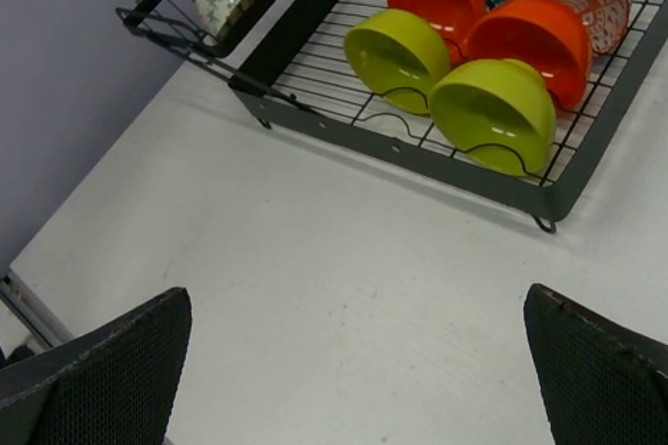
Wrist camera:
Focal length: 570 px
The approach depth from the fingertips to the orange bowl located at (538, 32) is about 32 centimeters.
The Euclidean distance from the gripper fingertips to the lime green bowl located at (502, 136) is 37 centimeters.
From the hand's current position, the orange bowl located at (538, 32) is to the right.
